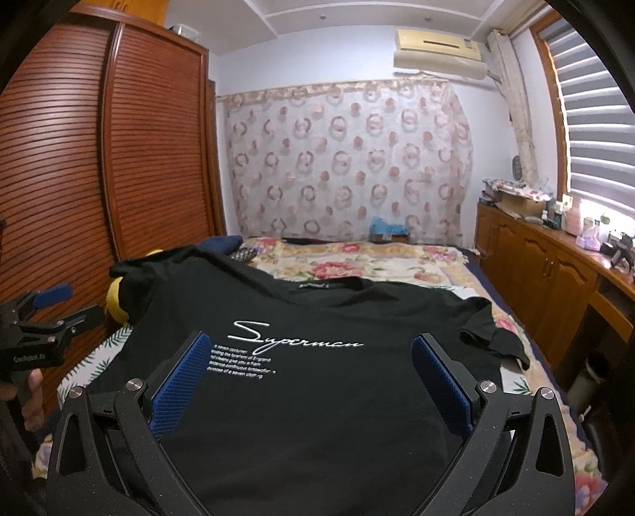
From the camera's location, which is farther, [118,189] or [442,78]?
[442,78]

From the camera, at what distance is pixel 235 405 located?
0.762 feet

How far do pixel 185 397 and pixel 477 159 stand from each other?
8.060ft

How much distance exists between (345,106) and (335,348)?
6.939ft

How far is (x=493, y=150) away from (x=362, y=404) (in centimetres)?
244.8

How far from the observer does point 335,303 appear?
427 millimetres

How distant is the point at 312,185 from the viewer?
2132 mm

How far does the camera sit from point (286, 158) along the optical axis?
2085mm

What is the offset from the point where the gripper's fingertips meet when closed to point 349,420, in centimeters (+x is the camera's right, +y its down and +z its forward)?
(3.8, 12.2, 7.9)

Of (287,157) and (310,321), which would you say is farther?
(287,157)

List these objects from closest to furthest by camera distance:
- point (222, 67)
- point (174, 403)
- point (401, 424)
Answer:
point (174, 403) → point (401, 424) → point (222, 67)

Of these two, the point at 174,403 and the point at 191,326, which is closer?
the point at 174,403

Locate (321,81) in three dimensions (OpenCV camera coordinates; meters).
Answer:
(0.098, -1.621, 1.753)

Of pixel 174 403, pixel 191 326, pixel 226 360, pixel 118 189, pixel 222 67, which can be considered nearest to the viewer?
pixel 174 403

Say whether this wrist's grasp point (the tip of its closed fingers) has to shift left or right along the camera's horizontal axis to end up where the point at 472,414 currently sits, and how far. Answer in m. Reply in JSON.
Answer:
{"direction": "right", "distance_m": 0.050}

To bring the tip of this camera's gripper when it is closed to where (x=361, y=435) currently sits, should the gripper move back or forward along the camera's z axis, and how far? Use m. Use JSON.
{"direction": "forward", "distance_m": 0.059}

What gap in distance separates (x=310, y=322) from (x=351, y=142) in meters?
1.948

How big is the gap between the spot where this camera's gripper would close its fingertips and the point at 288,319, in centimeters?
27.5

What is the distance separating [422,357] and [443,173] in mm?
2195

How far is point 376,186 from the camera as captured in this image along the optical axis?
2.024 meters

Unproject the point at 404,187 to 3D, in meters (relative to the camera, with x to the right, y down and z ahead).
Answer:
(0.821, -0.657, 1.962)

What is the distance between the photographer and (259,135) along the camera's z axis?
2.044m

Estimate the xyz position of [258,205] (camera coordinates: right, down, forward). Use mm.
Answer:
(-508, -560, 2301)

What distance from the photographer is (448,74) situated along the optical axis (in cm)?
143.7

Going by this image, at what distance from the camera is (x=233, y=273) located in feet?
1.507

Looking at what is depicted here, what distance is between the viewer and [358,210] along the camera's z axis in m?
2.129

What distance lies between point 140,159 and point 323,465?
1.174m
